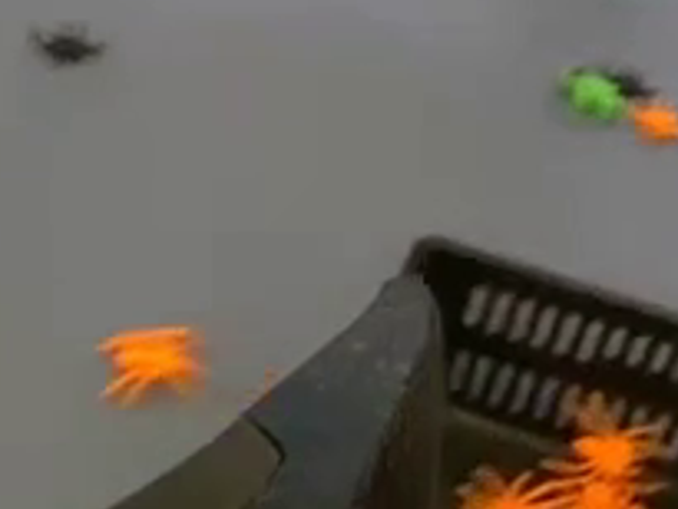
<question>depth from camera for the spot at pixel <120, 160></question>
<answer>16.3 inches</answer>
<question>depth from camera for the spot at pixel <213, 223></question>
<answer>15.4 inches</answer>
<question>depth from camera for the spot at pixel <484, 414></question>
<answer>13.1 inches</answer>
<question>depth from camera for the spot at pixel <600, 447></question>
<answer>12.6 inches</answer>
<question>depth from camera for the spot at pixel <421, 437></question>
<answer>3.6 inches</answer>
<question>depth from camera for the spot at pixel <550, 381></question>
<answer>12.7 inches</answer>
